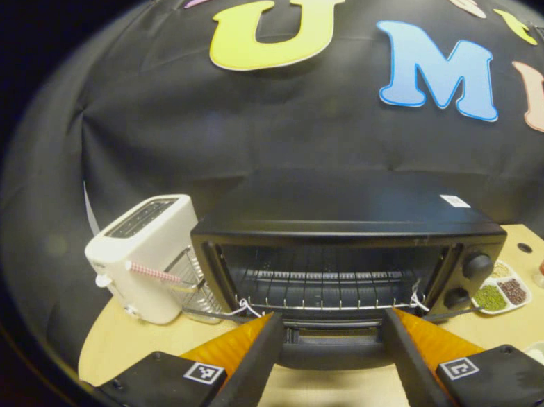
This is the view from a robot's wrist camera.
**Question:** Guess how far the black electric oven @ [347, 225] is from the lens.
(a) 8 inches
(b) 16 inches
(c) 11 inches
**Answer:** a

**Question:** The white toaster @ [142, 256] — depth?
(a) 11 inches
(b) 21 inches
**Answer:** a

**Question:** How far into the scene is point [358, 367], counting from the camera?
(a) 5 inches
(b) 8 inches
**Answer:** a

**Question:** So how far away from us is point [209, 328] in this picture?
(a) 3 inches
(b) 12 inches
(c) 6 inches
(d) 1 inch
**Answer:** b

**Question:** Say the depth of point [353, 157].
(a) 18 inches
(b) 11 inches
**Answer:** a

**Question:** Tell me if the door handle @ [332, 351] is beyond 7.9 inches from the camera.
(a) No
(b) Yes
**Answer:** a

